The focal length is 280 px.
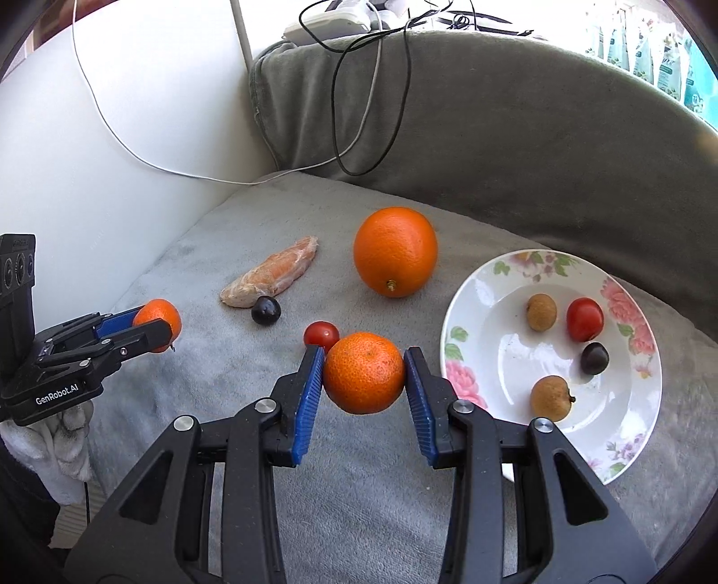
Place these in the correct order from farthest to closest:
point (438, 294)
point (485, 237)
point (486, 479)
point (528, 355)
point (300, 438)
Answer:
point (485, 237) → point (438, 294) → point (528, 355) → point (300, 438) → point (486, 479)

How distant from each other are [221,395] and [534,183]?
0.330 m

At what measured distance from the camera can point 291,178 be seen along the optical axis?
14.87 inches

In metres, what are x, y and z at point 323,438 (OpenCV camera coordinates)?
(-0.023, 0.096, 0.152)

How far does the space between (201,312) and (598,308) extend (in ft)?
1.103

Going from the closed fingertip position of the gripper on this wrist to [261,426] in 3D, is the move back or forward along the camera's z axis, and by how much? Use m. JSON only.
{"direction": "back", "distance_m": 0.060}

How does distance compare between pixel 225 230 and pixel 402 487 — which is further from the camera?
pixel 225 230

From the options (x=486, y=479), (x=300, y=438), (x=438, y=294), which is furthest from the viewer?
(x=438, y=294)

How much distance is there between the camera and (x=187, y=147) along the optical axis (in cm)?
29.6

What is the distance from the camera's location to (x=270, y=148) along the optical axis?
0.400 meters

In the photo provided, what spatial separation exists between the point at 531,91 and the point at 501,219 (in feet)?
0.480

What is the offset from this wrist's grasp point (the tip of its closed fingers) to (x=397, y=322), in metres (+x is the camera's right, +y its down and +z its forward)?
(0.026, -0.008, 0.073)

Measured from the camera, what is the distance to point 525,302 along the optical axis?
0.181 m

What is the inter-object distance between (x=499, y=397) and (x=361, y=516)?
108 mm

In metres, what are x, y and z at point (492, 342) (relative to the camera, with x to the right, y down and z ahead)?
(0.088, 0.039, 0.168)

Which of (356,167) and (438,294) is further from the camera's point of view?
(356,167)

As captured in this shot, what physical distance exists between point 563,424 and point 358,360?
14.4 centimetres

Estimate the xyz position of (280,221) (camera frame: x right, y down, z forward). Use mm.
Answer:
(-94, -74, 310)

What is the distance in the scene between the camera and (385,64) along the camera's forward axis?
214mm

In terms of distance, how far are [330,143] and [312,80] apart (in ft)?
0.308

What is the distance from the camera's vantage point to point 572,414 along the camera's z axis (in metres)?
0.126

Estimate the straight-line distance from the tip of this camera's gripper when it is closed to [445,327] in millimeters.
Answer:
58

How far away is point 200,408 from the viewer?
0.554 ft

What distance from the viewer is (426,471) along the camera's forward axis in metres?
0.130

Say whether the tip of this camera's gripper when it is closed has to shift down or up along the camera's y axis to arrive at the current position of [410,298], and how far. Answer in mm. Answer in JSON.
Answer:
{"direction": "up", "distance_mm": 25}

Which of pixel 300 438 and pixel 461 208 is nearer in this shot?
pixel 300 438

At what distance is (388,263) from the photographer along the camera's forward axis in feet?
0.600
